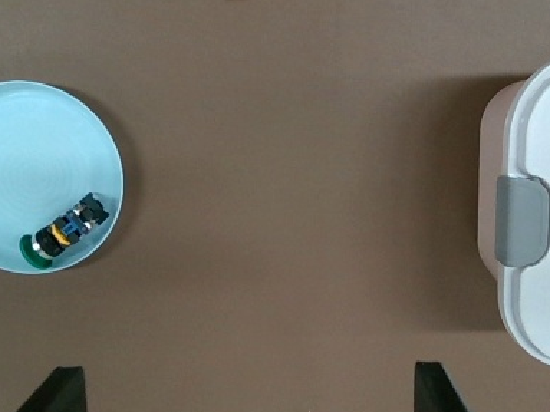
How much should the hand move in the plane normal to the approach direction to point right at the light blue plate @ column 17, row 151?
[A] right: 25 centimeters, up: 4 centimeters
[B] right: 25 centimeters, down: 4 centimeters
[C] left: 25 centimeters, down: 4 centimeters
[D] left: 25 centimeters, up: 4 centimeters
[D]

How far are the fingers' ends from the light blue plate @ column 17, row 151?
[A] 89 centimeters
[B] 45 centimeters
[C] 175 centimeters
[B]

